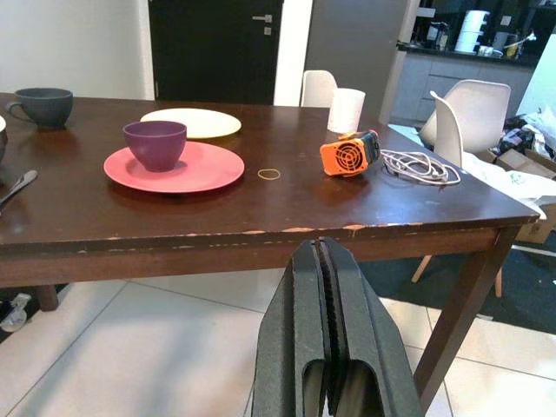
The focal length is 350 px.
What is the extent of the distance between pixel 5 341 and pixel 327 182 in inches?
42.17

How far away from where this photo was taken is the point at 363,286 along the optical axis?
0.280 feet

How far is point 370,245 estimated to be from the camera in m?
0.51

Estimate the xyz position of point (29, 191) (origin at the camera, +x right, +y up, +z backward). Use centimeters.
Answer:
(-34.1, 1.6, -47.4)

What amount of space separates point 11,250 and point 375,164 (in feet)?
1.94

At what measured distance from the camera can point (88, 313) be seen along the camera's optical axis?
1142mm

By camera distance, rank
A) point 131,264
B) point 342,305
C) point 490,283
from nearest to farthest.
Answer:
point 342,305 < point 131,264 < point 490,283

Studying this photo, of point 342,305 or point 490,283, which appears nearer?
point 342,305

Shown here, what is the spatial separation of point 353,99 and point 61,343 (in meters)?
1.07

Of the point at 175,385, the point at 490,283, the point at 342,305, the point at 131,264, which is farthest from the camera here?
the point at 175,385

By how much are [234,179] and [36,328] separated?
3.145ft

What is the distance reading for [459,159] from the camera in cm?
124.2

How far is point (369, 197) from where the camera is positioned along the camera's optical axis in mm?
559

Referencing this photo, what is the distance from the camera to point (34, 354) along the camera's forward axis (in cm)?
99.4

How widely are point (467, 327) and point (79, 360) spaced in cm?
100.7

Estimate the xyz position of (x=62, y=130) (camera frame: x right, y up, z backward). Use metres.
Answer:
(-0.432, 0.145, -0.693)

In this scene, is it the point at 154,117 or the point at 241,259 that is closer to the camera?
the point at 241,259

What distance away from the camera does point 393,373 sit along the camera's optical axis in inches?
2.62

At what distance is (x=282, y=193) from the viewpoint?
539 mm

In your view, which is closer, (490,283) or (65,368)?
(490,283)

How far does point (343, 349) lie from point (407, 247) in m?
0.50

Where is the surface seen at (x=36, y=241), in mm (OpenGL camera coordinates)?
(-269, -41, -385)

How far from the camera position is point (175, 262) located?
44.8 centimetres
